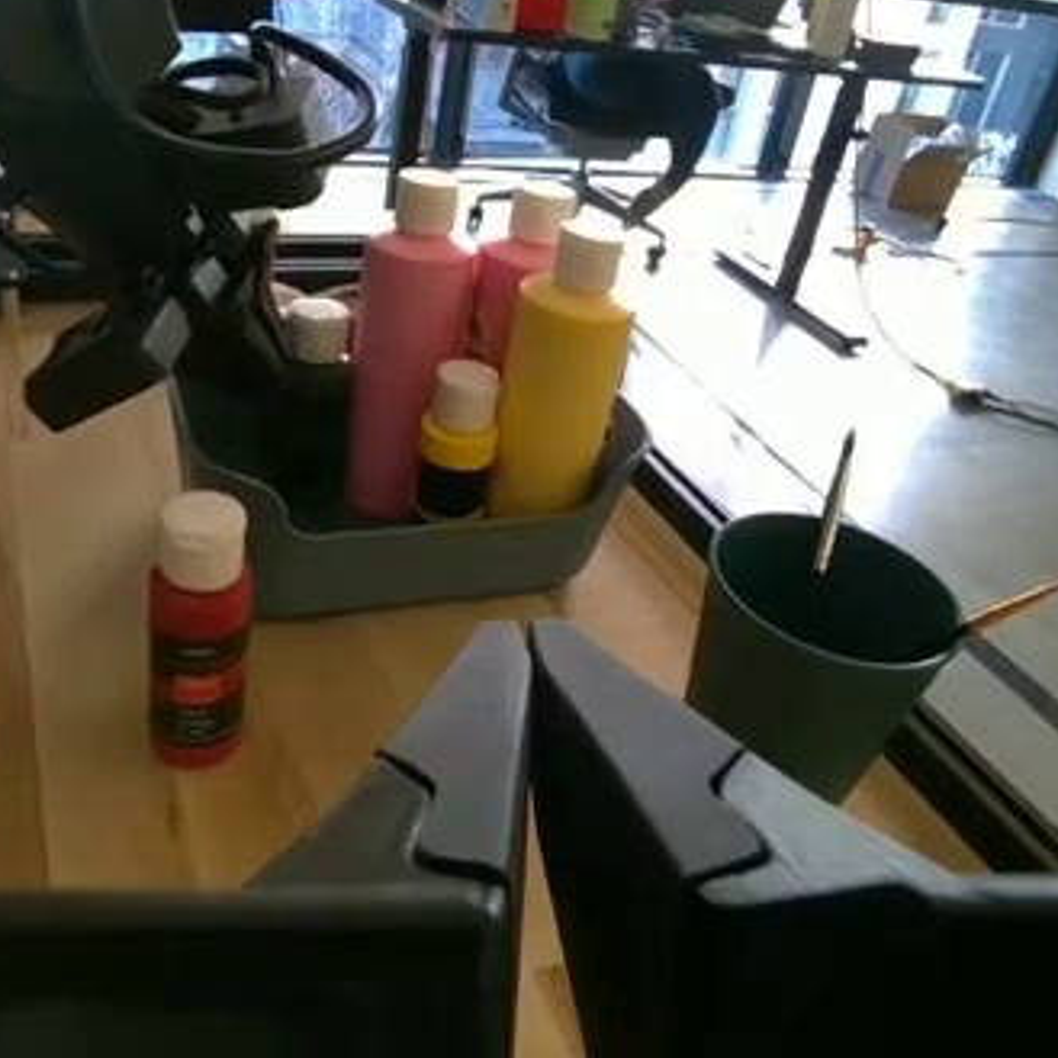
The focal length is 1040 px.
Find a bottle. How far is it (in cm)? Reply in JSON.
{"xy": [567, 352], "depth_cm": 42.5}
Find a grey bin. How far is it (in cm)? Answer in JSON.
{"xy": [381, 564], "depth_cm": 43.5}
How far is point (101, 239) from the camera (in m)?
0.38
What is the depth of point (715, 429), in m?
2.53
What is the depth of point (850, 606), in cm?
36.6
